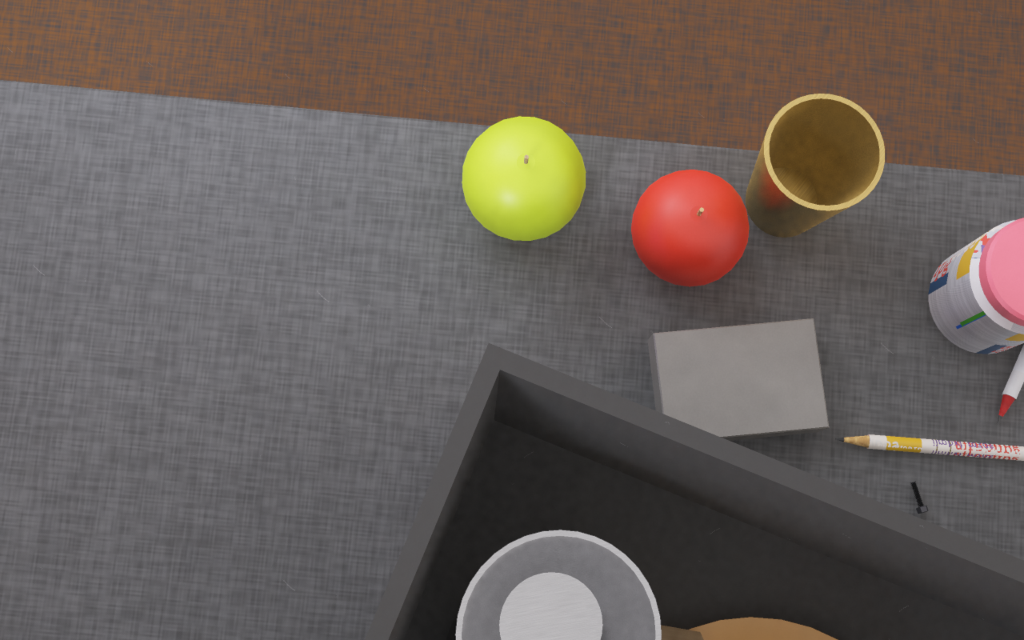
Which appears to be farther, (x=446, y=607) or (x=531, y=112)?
(x=531, y=112)

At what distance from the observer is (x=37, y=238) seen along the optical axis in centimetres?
83.3

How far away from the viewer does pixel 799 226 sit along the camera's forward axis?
799 mm

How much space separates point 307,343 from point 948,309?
0.397 metres

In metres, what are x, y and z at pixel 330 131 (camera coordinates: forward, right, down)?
(0.851, -0.117, -0.122)

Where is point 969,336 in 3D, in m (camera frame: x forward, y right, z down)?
(0.804, 0.280, 0.010)

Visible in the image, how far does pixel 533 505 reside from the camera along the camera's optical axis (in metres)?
0.808

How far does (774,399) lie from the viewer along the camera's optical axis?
31.43 inches

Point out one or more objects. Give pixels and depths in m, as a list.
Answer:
- box (741,379): 0.800 m
- cup (814,164): 0.831 m

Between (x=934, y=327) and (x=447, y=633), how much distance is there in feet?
1.188

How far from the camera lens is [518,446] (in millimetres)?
814

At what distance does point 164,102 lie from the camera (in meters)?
0.852

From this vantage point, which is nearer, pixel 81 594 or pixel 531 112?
pixel 81 594

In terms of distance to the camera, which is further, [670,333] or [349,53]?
[349,53]

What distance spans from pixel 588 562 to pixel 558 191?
0.720 ft

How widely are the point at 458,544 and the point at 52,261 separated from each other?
1.027 feet

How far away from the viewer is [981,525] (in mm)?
816

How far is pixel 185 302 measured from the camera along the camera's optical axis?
2.717ft
